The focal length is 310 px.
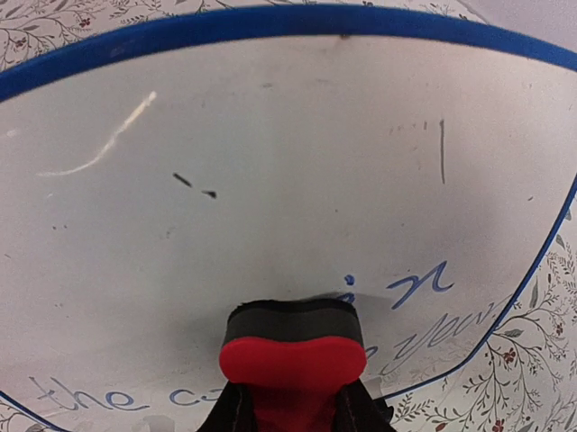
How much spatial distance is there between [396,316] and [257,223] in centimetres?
6.6

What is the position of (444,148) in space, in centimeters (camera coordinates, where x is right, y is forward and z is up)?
(3.6, 6.4, 1.5)

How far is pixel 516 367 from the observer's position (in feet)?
0.703

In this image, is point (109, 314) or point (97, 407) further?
point (97, 407)

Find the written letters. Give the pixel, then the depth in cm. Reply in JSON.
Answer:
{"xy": [424, 283], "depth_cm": 9.3}

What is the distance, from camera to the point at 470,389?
0.673ft

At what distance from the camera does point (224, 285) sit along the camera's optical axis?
74mm

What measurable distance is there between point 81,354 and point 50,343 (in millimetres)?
12

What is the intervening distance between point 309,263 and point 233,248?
20 millimetres

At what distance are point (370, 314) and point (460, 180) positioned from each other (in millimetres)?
52

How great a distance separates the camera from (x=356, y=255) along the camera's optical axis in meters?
0.077

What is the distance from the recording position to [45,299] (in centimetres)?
6.4

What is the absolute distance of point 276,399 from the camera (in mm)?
74

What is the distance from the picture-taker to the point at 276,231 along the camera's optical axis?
6.8 cm

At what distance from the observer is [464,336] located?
137mm

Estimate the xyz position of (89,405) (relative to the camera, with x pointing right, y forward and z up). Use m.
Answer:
(-0.095, 0.105, -0.091)

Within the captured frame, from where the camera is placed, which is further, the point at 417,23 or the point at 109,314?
the point at 109,314

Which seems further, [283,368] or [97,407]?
[97,407]
